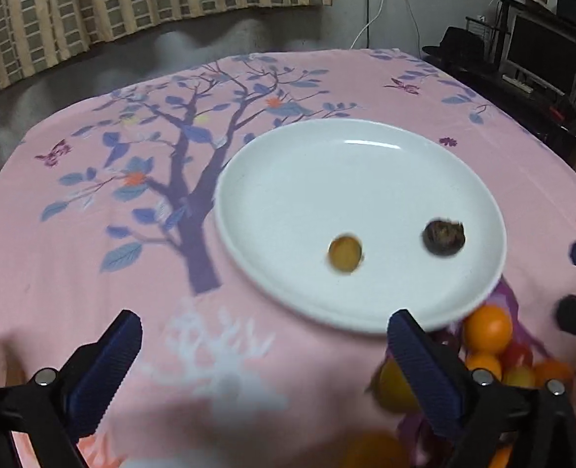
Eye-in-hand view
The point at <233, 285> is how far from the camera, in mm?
~220 mm

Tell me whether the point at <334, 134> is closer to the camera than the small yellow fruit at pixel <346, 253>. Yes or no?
no

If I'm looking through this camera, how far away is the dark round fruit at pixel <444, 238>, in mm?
~221 mm

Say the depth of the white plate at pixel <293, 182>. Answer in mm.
~290 mm

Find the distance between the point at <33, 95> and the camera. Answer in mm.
~686 mm

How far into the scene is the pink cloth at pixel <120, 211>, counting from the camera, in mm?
~274 mm

